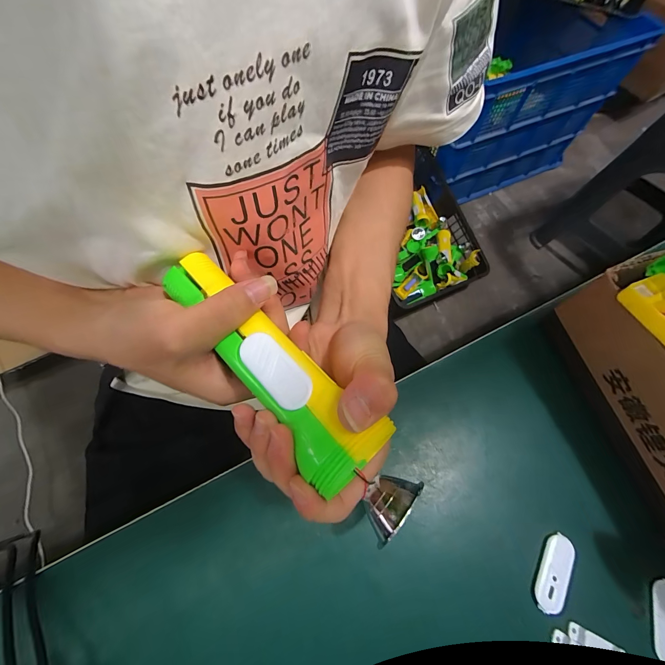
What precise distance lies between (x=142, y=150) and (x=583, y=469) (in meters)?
0.370

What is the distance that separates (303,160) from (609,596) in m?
0.358

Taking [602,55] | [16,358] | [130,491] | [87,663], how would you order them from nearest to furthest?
[87,663], [130,491], [16,358], [602,55]

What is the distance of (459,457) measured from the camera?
30.0cm

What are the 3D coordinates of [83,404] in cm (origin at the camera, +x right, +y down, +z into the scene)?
(-81.6, 23.7, 103.8)

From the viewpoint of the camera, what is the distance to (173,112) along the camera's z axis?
0.136 m

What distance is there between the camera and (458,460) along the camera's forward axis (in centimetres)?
30.0

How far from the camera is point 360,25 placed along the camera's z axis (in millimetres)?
148

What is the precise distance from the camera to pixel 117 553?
0.720ft

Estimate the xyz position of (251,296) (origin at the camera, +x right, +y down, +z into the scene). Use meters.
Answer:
(-0.043, -0.019, 0.168)

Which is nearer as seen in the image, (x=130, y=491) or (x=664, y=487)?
(x=664, y=487)

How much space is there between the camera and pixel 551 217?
1.336 metres

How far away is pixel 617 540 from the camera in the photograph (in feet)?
0.801

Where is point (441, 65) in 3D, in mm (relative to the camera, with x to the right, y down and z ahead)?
(79, -193, 229)

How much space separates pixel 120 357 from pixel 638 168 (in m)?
1.509

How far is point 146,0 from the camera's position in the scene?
0.110 meters

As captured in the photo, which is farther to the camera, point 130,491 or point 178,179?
point 130,491

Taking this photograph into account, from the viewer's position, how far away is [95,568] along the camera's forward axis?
21.5 centimetres

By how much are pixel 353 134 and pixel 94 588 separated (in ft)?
1.130

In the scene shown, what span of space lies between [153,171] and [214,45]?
2.38 inches

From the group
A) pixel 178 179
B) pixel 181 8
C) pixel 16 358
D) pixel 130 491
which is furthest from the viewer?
pixel 16 358

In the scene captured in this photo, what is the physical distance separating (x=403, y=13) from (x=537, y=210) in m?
1.538
